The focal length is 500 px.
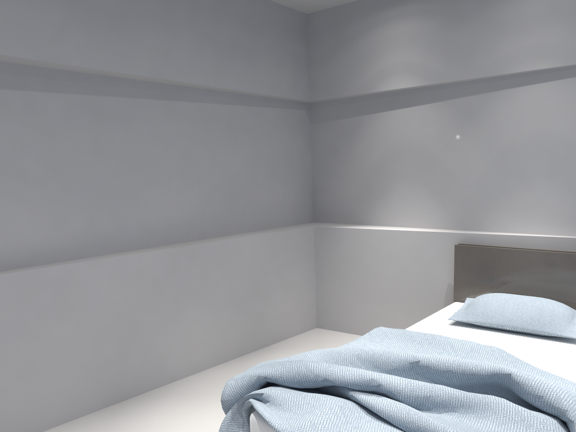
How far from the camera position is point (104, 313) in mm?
2971

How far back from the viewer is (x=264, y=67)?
3961 millimetres

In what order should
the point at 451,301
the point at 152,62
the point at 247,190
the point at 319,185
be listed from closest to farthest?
1. the point at 152,62
2. the point at 451,301
3. the point at 247,190
4. the point at 319,185

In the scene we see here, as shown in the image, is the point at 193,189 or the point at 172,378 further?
the point at 193,189

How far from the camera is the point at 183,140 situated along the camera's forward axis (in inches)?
138

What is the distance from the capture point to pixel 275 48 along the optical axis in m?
4.06

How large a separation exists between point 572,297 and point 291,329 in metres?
2.09

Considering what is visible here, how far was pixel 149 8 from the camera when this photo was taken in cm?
312

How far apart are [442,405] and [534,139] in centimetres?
224

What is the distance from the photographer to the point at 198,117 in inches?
142

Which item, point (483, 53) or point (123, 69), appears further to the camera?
point (483, 53)

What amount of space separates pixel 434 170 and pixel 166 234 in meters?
2.07

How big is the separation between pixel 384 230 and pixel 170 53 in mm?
2056

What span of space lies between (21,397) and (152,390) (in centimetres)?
80

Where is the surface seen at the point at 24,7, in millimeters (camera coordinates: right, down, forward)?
(-1342, -1064, 2540)

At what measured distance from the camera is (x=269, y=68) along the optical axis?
4.01 meters

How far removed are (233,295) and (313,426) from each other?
2.02 metres

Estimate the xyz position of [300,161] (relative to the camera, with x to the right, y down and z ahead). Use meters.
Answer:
(0.11, -0.49, 4.50)

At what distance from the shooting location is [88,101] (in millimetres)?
2973

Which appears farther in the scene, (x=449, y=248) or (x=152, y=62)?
(x=449, y=248)

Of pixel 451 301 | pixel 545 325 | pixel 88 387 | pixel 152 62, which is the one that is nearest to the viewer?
pixel 545 325

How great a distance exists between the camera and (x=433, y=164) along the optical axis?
12.7 feet

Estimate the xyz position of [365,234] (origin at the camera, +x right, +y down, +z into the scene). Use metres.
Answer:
(0.63, 0.15, 4.05)
